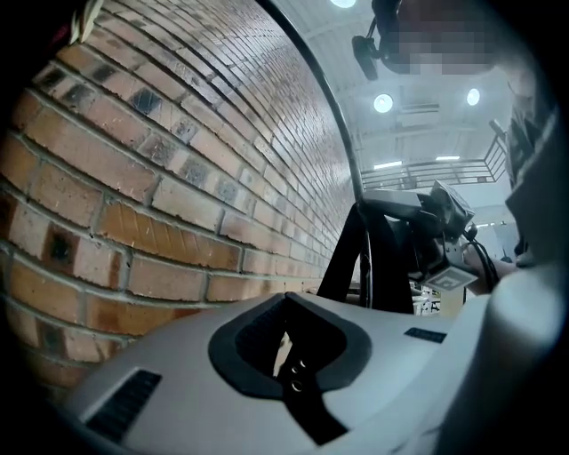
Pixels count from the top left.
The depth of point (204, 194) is 8 in.
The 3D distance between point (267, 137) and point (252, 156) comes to 5 in.
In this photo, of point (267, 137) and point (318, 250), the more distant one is point (318, 250).
